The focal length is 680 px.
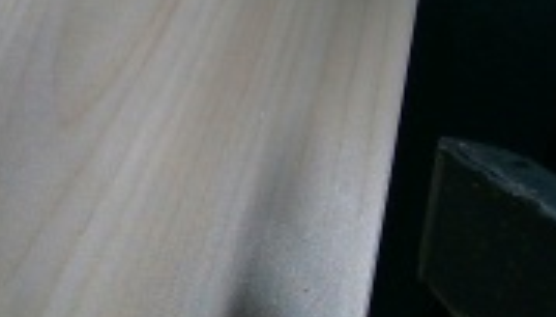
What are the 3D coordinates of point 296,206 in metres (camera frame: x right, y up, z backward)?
(0.003, -0.010, -0.143)

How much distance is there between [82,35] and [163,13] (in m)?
0.020

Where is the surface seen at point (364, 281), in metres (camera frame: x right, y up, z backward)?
(0.016, -0.024, -0.141)

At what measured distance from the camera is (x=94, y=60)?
5.61 inches

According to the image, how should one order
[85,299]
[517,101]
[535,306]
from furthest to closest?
[517,101]
[85,299]
[535,306]

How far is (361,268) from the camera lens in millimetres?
142

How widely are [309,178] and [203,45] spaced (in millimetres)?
38

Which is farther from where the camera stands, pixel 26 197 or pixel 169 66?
pixel 169 66

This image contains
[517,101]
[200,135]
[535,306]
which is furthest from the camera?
[517,101]

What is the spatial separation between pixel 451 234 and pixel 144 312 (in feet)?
0.187

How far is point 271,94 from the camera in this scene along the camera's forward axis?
15.3cm

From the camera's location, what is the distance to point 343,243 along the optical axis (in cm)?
14.3

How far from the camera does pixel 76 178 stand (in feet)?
0.427

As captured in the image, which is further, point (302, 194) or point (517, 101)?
point (517, 101)

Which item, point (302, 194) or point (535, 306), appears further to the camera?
point (302, 194)

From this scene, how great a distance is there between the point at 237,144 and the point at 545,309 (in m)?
0.076

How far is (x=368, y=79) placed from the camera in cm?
16.3

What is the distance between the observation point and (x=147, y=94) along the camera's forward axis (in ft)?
0.469

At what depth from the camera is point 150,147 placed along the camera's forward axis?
138 mm

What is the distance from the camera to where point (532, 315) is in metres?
0.084

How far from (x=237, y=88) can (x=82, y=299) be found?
58mm

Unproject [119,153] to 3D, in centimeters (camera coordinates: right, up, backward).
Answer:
(-3.2, 0.1, -13.5)
